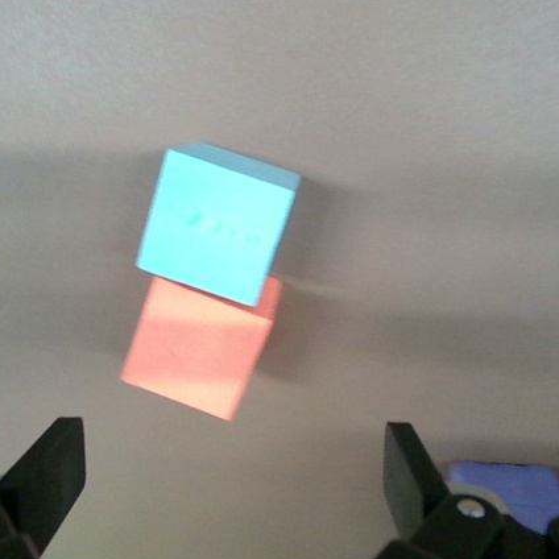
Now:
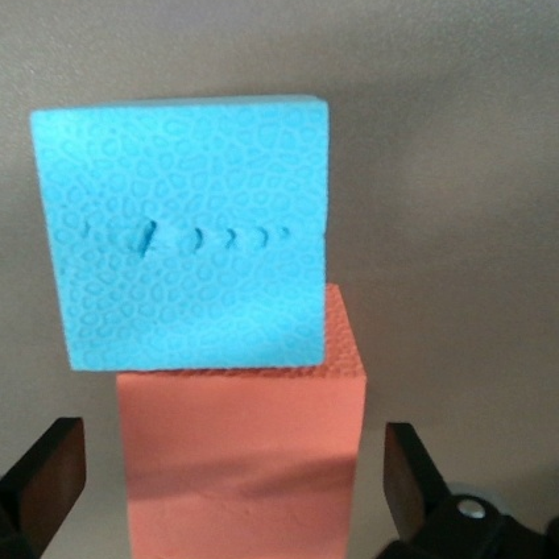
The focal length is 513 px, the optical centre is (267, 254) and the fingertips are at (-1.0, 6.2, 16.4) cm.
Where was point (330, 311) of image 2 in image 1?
[266, 286]
